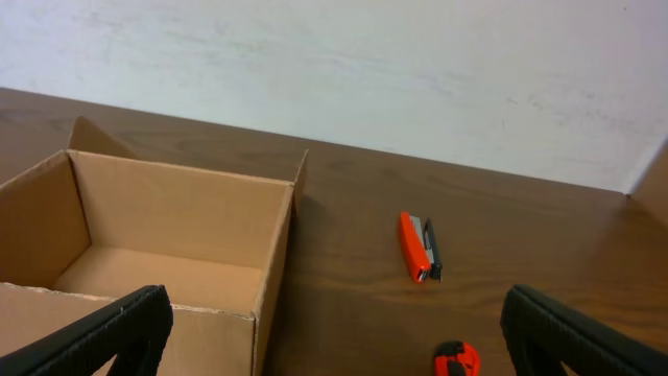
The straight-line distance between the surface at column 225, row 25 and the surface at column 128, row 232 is 366mm.
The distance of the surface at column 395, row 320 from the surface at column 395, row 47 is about 416mm.
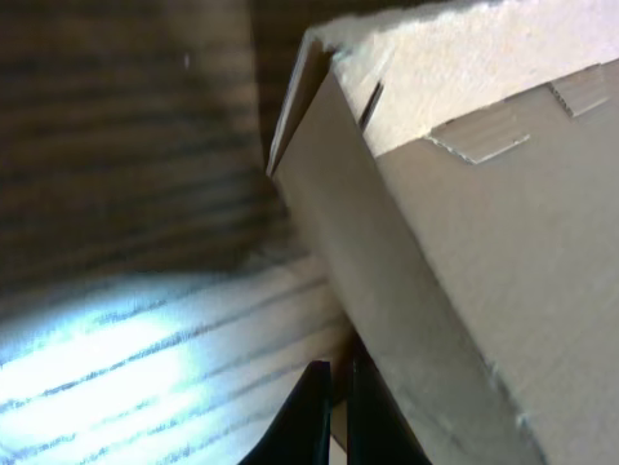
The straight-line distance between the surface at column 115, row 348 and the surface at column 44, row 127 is 48mm.
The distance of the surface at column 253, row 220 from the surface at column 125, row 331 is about 37mm.
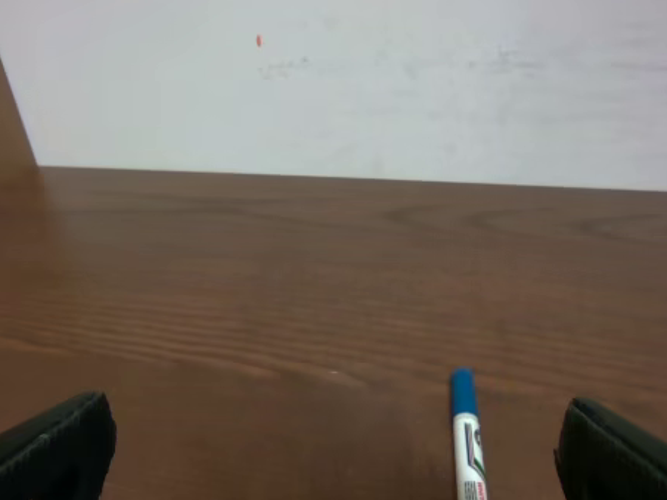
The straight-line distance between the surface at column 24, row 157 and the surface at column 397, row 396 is 671mm.
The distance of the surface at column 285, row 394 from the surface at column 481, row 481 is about 133mm.
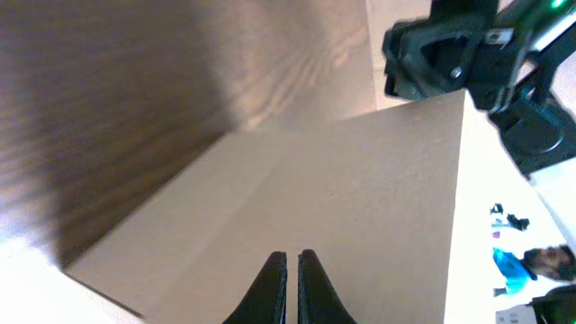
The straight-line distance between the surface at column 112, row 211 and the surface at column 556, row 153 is 390mm.
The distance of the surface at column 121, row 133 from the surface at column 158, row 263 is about 111mm.
